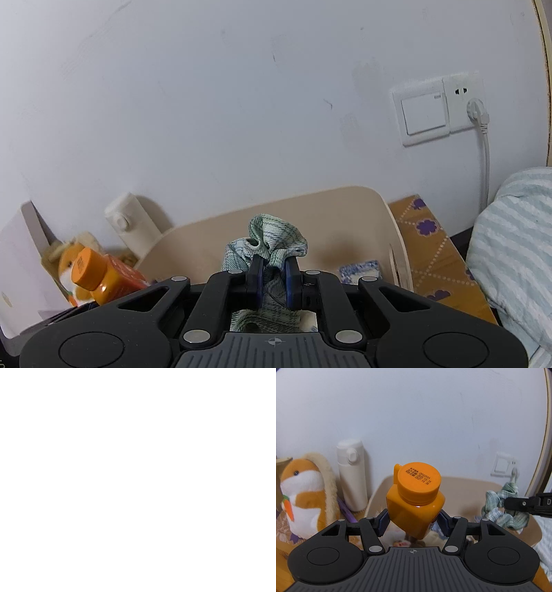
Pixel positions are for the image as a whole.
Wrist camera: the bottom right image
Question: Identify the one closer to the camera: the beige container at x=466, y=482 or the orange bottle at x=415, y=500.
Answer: The orange bottle

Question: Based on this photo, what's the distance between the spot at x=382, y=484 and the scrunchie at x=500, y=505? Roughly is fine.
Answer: 204 mm

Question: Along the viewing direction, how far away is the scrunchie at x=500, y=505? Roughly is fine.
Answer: 165 mm

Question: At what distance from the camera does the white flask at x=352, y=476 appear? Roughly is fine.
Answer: 264 mm

